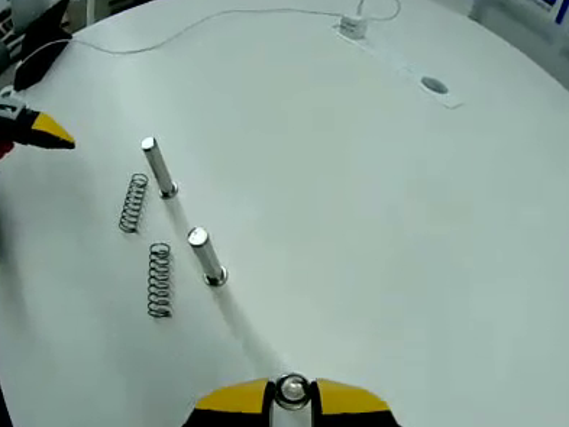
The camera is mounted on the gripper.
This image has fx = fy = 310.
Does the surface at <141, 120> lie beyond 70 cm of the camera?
nope
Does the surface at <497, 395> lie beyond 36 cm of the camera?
nope
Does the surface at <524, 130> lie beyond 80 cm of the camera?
nope
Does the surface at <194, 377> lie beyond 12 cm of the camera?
yep
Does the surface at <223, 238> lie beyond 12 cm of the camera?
yep
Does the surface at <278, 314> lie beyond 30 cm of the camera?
nope
